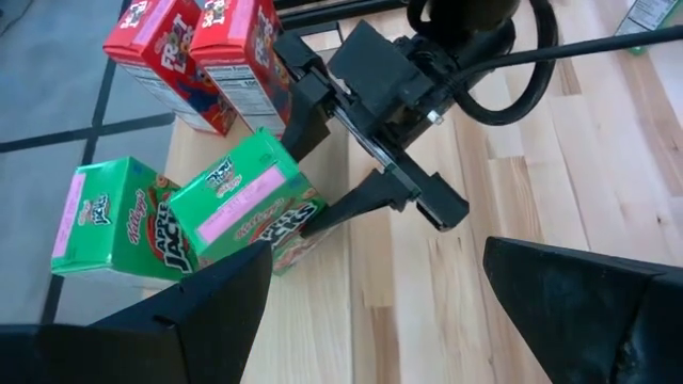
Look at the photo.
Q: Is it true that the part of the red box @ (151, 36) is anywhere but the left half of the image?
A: no
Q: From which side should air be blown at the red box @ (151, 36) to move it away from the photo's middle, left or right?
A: right
